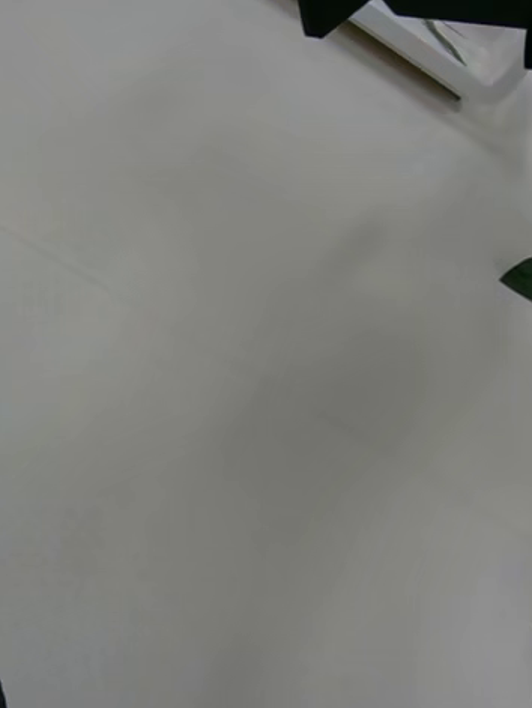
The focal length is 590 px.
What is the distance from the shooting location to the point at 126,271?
0.34 m

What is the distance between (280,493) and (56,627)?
0.12m

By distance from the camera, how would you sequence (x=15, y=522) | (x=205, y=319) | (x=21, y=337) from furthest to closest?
(x=205, y=319) > (x=21, y=337) > (x=15, y=522)

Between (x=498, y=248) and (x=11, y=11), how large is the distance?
0.42 meters

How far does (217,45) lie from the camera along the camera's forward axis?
529mm

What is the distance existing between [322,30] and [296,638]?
10.75 inches

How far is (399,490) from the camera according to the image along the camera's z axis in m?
0.33

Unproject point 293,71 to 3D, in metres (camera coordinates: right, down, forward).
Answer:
(0.026, -0.257, 0.557)

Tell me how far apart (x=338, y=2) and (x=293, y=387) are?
189mm

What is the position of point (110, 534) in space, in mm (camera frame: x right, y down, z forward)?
(-68, 80, 254)

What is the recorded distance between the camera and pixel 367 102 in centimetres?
57.9

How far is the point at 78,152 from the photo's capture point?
0.39 meters

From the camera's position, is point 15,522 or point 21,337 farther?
point 21,337

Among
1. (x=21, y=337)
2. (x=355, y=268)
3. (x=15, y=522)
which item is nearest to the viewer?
(x=15, y=522)

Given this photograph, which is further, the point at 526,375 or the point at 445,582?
the point at 526,375

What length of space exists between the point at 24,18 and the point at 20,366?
0.30m

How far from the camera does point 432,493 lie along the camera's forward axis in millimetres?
338

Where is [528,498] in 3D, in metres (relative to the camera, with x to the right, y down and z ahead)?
(0.168, 0.092, 0.367)

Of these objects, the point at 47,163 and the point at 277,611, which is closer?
the point at 277,611

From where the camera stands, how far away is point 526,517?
1.170 ft

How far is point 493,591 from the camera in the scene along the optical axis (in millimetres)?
316

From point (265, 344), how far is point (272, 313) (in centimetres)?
2.7

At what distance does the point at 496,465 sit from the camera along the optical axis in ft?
1.22
